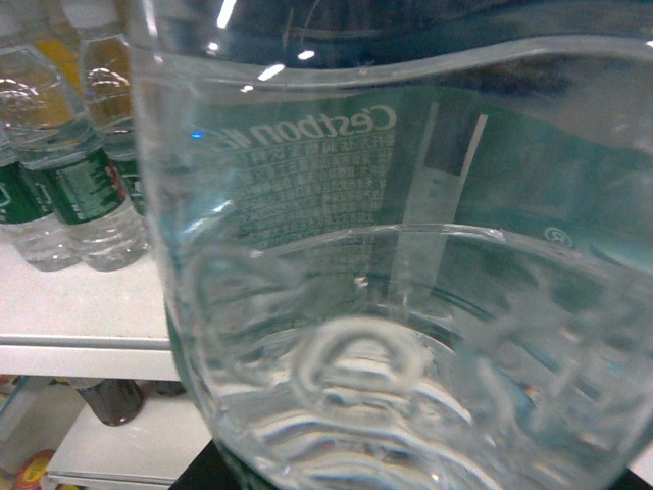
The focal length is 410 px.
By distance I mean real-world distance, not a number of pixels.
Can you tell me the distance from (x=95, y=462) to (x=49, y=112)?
481mm

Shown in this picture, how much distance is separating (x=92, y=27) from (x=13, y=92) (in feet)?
0.287

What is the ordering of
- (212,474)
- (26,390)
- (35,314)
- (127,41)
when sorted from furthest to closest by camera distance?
1. (26,390)
2. (35,314)
3. (127,41)
4. (212,474)

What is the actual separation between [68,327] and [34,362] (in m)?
0.041

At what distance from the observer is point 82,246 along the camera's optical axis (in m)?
0.387

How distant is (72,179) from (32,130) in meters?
0.044

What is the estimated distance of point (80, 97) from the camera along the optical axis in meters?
0.311

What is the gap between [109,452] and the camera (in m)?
0.566

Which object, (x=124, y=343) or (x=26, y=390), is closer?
(x=124, y=343)

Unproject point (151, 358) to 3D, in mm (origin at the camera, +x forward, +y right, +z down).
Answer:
(323, -144, 81)

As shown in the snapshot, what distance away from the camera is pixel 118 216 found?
366 mm

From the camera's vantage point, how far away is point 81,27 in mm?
272

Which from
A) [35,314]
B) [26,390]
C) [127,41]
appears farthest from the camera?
[26,390]

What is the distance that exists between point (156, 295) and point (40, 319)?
0.334 ft

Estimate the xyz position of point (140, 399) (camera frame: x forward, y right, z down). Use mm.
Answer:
(598, -284, 210)

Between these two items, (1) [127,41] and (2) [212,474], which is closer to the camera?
(2) [212,474]

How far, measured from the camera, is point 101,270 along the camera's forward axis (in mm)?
401

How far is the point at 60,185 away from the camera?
33.2cm

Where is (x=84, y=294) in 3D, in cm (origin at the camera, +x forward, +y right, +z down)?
(37.8, -23.2, 3.5)

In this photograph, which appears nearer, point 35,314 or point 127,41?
point 127,41

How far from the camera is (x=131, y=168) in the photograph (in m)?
0.328

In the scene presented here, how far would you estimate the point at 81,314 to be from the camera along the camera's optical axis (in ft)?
1.172
